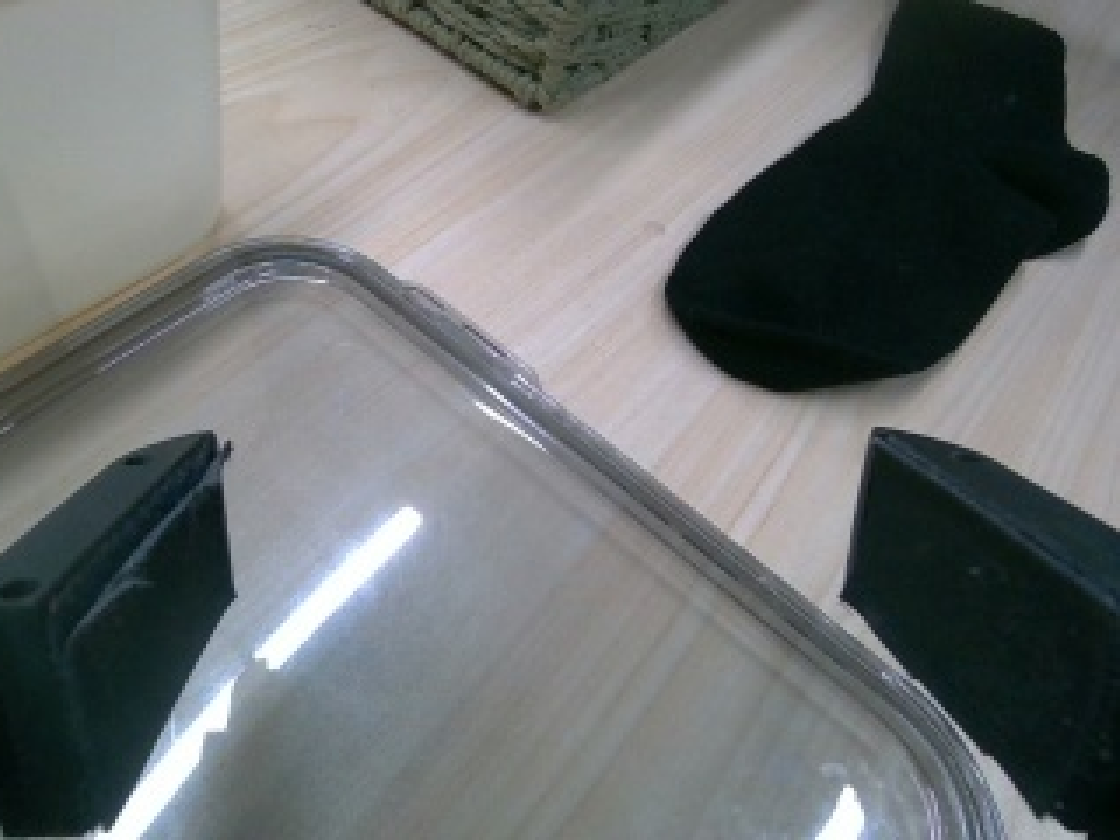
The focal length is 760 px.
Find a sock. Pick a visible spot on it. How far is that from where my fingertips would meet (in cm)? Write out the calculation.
Where the fingertips would meet: pixel (536, 463), depth ≈ 11.2 cm
Sock: pixel (845, 271), depth ≈ 21.4 cm
Forward = object depth - fingertip depth = 21.4 - 11.2 = 10.2 cm
Right of the fingertips ≈ 9.8 cm
Down from the fingertips ≈ -4.9 cm
Distance = √(forward² + right² + down²) = √(10.2² + 9.8² + (-4.9)²) = 15.0 cm
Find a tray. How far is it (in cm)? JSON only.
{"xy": [509, 663], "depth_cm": 14.3}
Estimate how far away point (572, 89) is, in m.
0.238
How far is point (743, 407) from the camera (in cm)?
18.8
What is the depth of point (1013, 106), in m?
0.282
